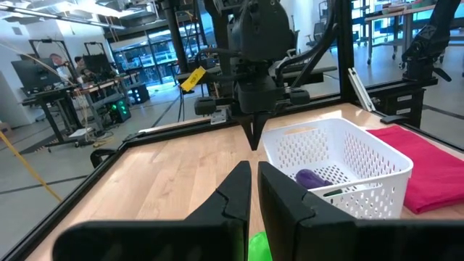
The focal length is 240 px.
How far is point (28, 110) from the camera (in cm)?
458.8
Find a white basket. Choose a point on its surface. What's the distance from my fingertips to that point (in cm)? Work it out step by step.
Where the fingertips would meet: pixel (255, 173), depth ≈ 11.0 cm
White basket: pixel (324, 146), depth ≈ 42.7 cm
Forward = object depth - fingertip depth = 42.7 - 11.0 = 31.7 cm
Right of the fingertips ≈ 15.5 cm
Down from the fingertips ≈ 0.5 cm
Straight-line distance = √(forward² + right² + down²) = √(31.7² + 15.5² + 0.5²) = 35.3 cm
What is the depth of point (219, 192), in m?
0.074
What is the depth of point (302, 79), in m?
0.708
